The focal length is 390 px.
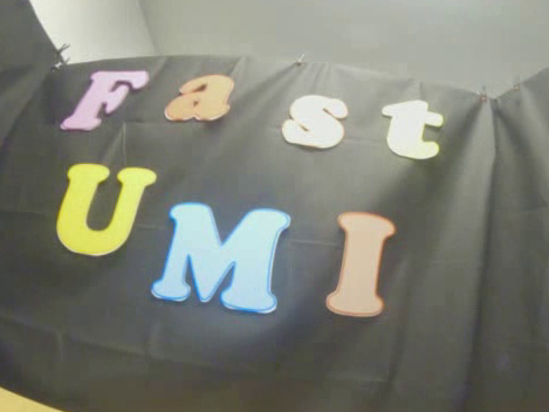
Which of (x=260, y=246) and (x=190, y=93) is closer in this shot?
(x=260, y=246)

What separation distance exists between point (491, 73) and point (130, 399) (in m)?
1.799

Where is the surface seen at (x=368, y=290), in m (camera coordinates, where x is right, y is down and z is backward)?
(0.246, 0.249, -0.966)

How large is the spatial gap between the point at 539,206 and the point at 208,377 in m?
0.999

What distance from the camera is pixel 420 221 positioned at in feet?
3.426

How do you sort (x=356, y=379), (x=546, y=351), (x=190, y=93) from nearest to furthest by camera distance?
1. (x=546, y=351)
2. (x=356, y=379)
3. (x=190, y=93)

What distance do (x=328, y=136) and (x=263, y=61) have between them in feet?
1.564

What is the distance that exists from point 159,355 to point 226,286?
0.936 feet

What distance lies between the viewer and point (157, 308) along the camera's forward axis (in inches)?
39.60

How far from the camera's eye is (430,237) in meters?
1.023

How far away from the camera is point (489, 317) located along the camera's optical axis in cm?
83.9

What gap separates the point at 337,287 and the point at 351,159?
0.435 metres

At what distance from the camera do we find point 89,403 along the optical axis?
922mm

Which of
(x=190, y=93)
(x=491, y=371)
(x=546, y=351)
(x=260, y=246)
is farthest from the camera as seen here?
(x=190, y=93)

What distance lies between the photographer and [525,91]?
1051 millimetres

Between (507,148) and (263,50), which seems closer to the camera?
(507,148)

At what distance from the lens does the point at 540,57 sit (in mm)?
1304

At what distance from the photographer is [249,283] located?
3.256ft

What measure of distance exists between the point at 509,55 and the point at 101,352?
1966 millimetres

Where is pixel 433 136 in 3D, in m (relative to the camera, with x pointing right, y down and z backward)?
(0.491, -0.281, -1.173)

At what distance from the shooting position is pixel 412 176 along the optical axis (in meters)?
1.107

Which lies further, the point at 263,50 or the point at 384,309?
the point at 263,50

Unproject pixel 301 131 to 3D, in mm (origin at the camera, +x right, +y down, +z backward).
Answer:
(73, -266, -1195)
